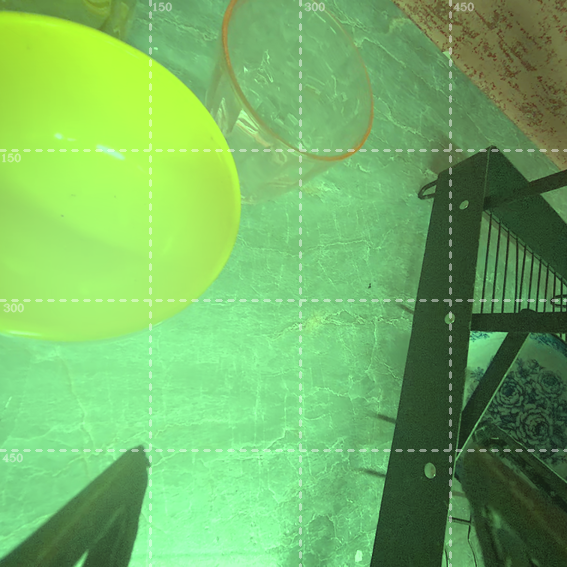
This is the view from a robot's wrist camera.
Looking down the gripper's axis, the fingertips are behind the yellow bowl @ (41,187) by 8.9 cm.
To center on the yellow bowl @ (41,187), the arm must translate left.
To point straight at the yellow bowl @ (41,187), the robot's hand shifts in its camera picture up.
